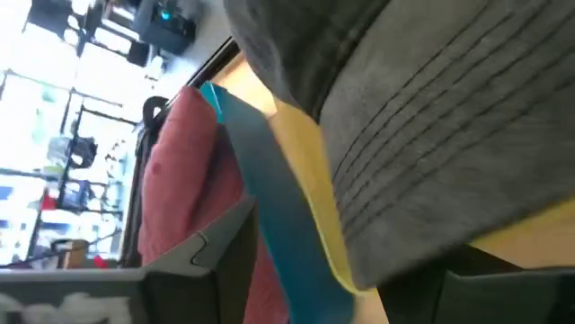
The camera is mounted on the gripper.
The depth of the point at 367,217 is 0.07 m.
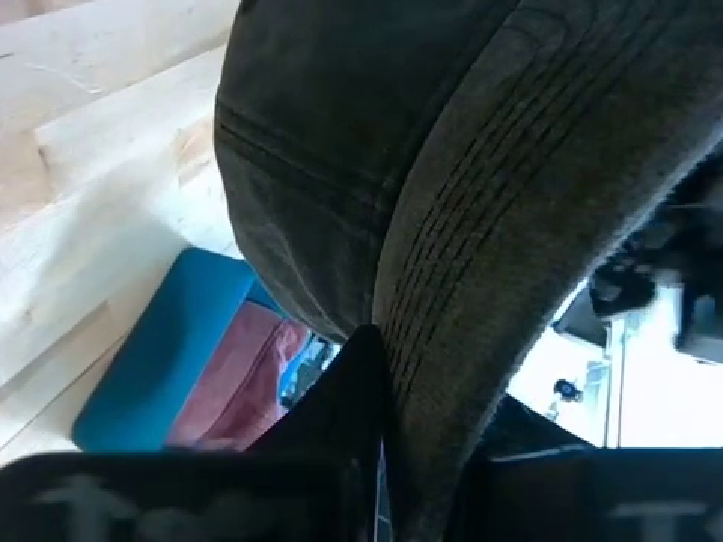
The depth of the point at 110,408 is 0.34 m.
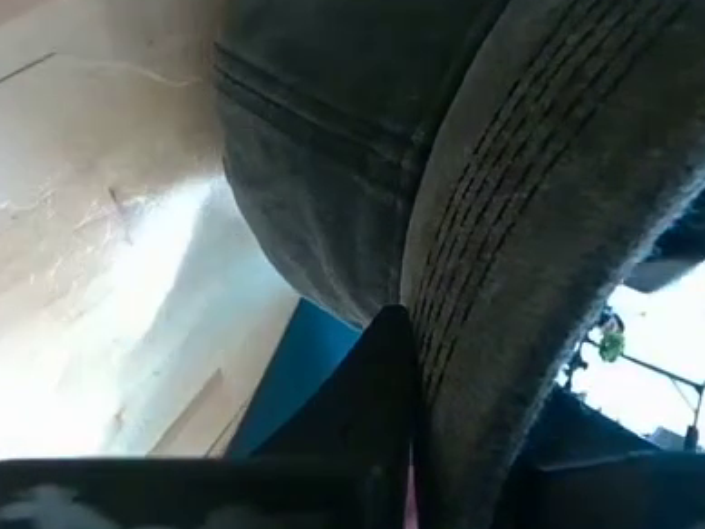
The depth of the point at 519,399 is 0.07 m.
